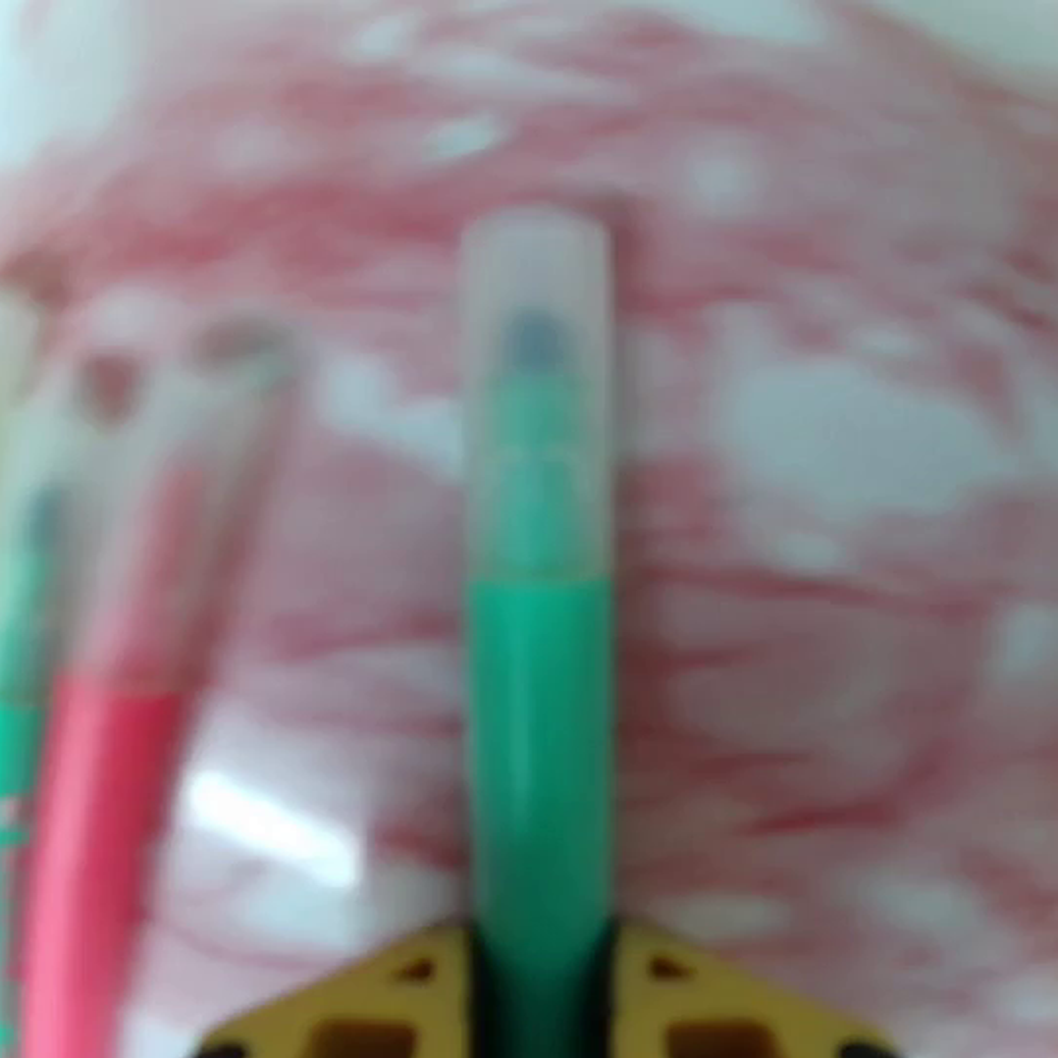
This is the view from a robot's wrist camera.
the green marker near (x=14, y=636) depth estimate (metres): 0.084
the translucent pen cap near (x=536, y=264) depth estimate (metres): 0.080
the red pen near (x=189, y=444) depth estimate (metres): 0.090
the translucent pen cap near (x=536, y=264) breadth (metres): 0.014
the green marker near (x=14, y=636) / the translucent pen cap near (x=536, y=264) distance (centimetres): 7.5
